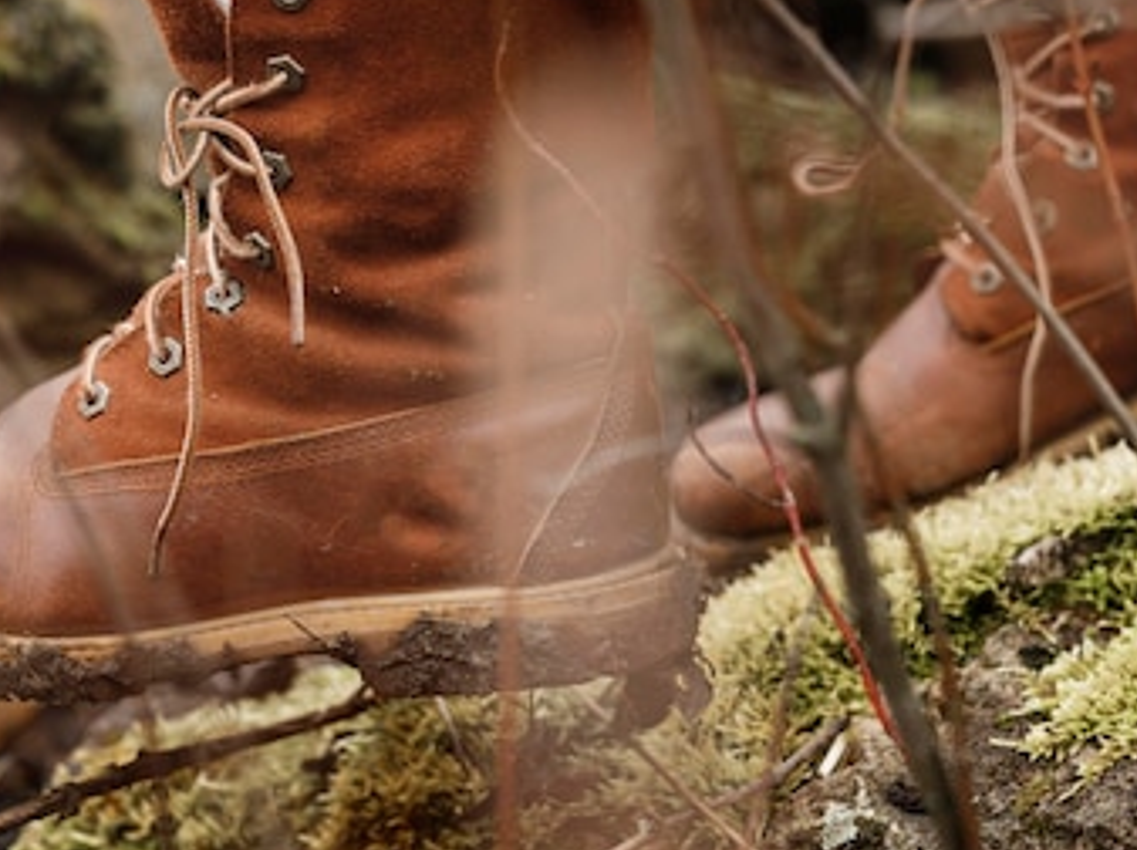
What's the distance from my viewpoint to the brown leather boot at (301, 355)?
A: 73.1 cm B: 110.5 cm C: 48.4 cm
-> A: 73.1 cm
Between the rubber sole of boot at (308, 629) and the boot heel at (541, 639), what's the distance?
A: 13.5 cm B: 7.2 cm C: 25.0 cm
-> B: 7.2 cm
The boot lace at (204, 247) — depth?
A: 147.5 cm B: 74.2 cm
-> B: 74.2 cm
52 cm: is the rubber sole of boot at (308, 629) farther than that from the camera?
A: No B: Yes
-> B: Yes
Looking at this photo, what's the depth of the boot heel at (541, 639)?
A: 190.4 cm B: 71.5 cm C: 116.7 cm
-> B: 71.5 cm
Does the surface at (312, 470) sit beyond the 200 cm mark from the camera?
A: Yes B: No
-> B: No
